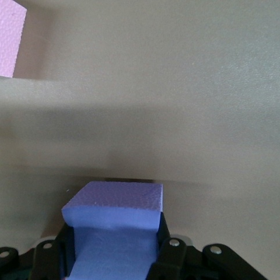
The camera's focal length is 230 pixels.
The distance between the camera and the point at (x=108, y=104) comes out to 19 centimetres.
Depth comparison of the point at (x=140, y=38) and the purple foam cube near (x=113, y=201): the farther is the point at (x=140, y=38).
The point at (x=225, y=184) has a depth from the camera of 19 centimetres.
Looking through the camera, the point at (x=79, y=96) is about 19 centimetres away.
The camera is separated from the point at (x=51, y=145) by 21 centimetres.
